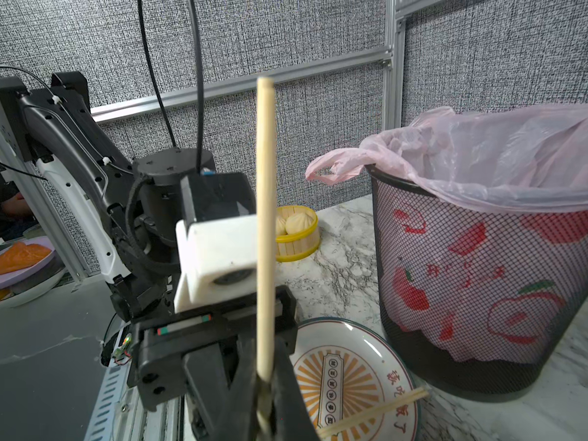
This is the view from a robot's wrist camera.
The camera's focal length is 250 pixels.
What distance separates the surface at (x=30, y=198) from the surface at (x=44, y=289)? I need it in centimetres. 23.4 cm
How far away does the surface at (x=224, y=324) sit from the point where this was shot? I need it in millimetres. 149 mm
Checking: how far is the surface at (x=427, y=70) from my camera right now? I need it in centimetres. 71.4 cm
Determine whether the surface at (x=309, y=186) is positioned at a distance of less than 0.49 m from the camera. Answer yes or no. No
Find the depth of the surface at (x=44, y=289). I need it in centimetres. 59.6 cm
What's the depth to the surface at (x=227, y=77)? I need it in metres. 0.624 m
